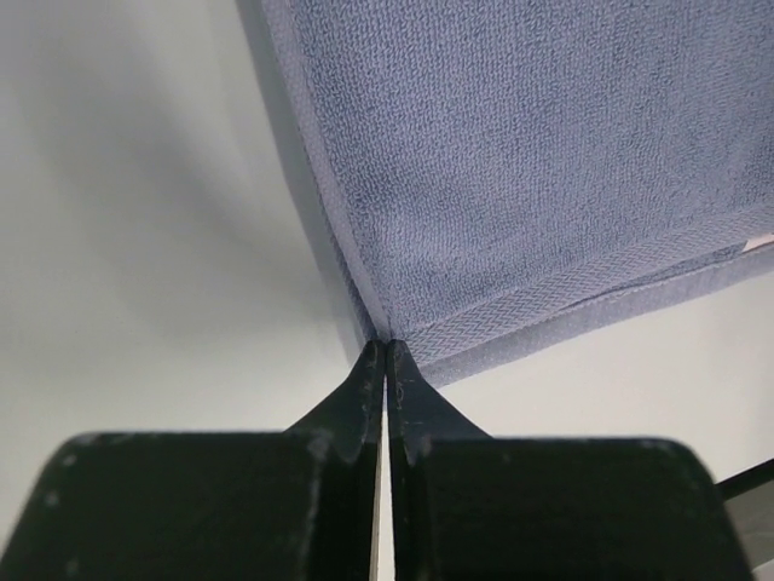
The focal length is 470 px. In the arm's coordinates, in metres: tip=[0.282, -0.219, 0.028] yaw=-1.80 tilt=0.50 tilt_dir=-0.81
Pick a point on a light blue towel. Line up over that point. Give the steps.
Light blue towel: at (527, 164)
Going straight down, the gripper lands at: (376, 333)
Gap right in the picture ≈ 0.049 m
Gap up in the picture ≈ 0.053 m
Picture right, in the arm's axes = (cos(yaw), sin(yaw)) = (cos(-1.80), sin(-1.80)) = (-0.227, -0.974)
Picture up, in the arm's axes = (-sin(yaw), cos(yaw)) = (0.974, -0.227)
Move = gap right · picture right + gap up · picture up = 0.049 · (-0.227, -0.974) + 0.053 · (0.974, -0.227) = (0.040, -0.060) m
Goal = tip + move = (0.282, -0.219) + (0.040, -0.060) = (0.322, -0.279) m
Length of the move = √(0.040² + (-0.060)²) = 0.072 m
Lined up before moving (within 0.02 m)? 0.072 ≥ 0.02, so no
